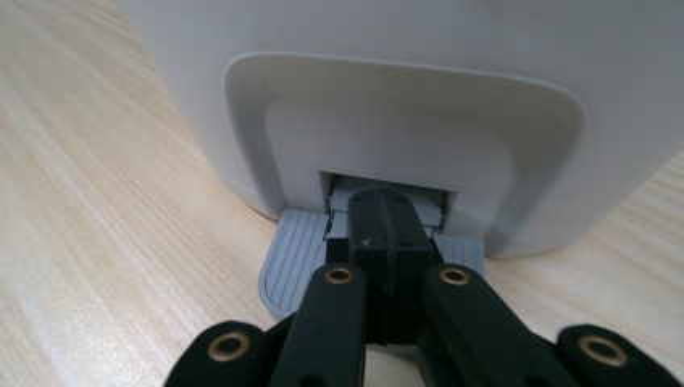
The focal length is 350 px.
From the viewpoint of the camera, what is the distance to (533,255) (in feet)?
0.397

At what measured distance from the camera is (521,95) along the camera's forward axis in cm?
6.3

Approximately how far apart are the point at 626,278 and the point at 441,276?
89 millimetres

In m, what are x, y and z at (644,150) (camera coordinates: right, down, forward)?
(0.062, -0.009, 0.071)

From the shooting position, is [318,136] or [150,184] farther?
[150,184]

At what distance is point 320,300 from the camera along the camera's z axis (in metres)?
0.063

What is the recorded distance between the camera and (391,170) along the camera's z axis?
81 millimetres

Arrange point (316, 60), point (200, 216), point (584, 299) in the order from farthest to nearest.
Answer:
point (200, 216), point (584, 299), point (316, 60)

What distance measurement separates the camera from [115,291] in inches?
4.64

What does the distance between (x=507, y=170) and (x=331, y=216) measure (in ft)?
0.162

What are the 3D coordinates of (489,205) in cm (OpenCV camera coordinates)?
(4.2, 0.4, 10.0)

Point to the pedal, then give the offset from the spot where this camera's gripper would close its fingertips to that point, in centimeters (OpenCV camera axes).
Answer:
(292, 258), offset (-2.2, 1.1, -1.9)

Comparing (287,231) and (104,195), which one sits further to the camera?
(104,195)

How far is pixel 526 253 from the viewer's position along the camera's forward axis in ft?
0.381

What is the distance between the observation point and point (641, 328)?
106 mm

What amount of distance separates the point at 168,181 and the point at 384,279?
11.1 cm

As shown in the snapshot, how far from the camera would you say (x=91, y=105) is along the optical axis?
179 millimetres

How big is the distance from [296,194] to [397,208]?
0.032m
